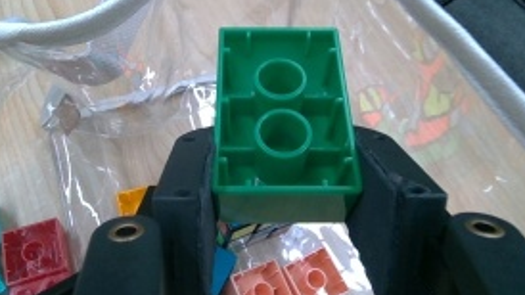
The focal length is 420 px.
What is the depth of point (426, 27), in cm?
12.4
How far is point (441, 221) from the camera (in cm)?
7.0
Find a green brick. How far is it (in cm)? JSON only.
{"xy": [284, 121], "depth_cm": 9.1}
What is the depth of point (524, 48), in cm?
134.9
